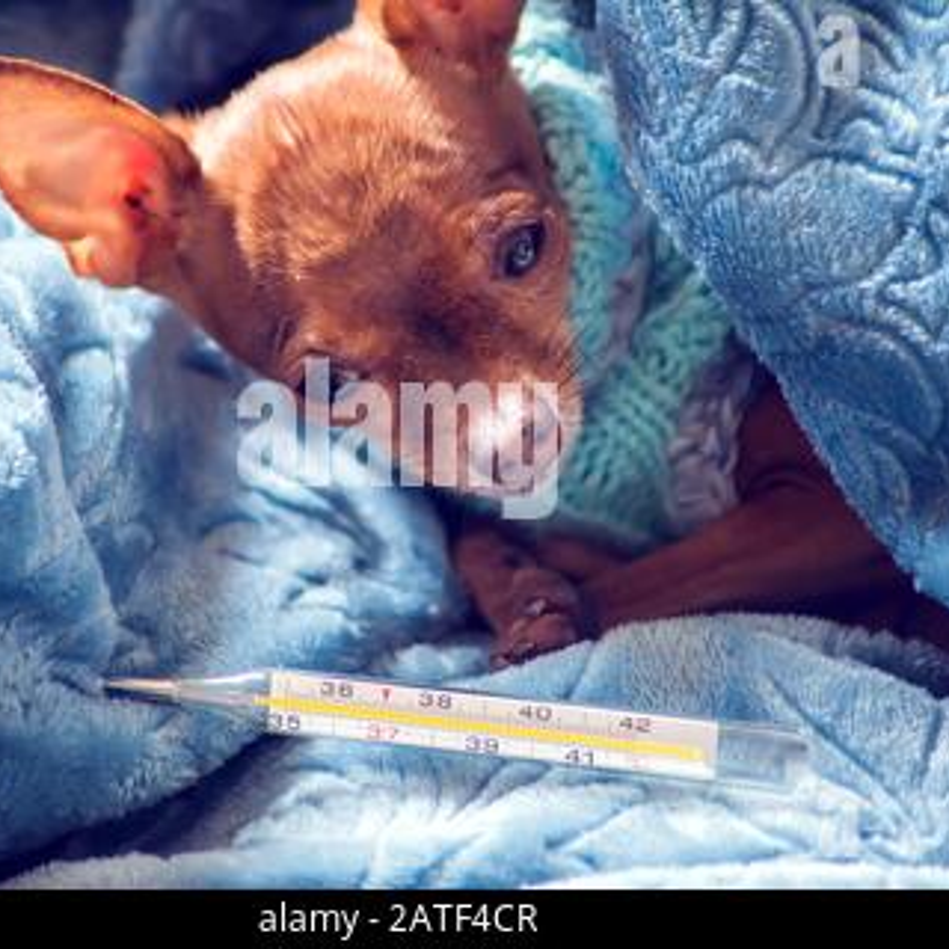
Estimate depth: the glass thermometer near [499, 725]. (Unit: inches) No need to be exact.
I'd say 19 inches.
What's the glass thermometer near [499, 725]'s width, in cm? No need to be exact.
I'd say 1 centimetre.
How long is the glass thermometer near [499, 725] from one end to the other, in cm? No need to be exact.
13 centimetres or so.
